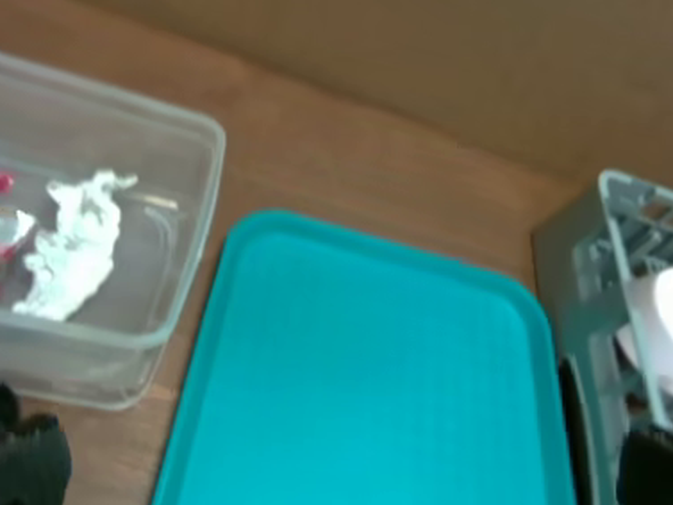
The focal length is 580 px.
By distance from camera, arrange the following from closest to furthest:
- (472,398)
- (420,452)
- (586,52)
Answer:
(420,452) → (472,398) → (586,52)

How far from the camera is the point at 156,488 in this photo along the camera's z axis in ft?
1.181

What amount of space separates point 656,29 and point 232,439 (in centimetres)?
52.8

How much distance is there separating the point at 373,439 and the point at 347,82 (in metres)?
0.391

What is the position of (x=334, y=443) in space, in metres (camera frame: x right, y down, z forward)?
(-0.001, 0.138, 0.422)

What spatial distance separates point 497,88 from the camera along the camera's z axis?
2.029ft

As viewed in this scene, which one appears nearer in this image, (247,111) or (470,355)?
(470,355)

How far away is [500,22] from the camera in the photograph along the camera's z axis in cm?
56.1

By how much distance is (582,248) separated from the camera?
53.5cm

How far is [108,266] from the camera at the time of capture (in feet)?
1.383

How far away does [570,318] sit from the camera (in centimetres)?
52.3

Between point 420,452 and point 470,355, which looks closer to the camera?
point 420,452

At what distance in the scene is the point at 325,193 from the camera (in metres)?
0.563

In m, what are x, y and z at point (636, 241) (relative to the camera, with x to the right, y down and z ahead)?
(0.323, -0.012, 0.615)

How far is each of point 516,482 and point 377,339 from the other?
0.154 meters

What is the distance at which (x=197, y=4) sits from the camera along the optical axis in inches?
23.55
